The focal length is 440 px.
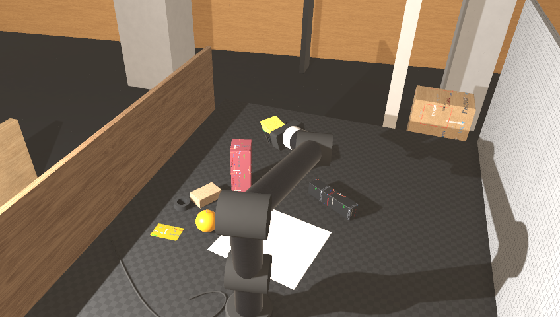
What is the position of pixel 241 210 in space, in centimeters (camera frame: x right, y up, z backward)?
(-7.2, -9.6, -82.2)

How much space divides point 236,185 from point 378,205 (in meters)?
0.48

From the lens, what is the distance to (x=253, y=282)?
974 mm

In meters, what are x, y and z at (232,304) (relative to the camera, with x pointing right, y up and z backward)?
(-0.118, -0.360, -1.088)

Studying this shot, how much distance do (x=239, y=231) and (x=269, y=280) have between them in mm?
242

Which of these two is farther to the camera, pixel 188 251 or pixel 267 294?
pixel 188 251

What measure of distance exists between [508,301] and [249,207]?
705 mm

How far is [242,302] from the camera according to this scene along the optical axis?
1033 mm

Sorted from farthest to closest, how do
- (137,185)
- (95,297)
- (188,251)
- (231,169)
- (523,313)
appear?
(137,185) > (231,169) > (188,251) > (95,297) > (523,313)

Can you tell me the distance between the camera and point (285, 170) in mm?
996

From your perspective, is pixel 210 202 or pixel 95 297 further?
pixel 210 202

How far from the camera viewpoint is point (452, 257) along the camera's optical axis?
1291 mm

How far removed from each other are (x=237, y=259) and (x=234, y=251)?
2.6cm

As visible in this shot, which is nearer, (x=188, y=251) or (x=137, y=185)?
(x=188, y=251)

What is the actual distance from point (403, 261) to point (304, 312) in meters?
0.34

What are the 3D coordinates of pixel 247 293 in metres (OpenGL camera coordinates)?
(-0.073, -0.308, -1.009)

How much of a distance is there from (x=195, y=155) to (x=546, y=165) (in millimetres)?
1145

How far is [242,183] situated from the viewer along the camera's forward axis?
57.79 inches

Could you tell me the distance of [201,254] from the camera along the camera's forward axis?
126.7 cm

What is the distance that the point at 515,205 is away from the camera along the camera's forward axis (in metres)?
1.17

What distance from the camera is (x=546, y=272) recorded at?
88.6 centimetres

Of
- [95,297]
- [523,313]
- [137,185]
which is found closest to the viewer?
[523,313]

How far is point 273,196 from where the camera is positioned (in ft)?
2.98
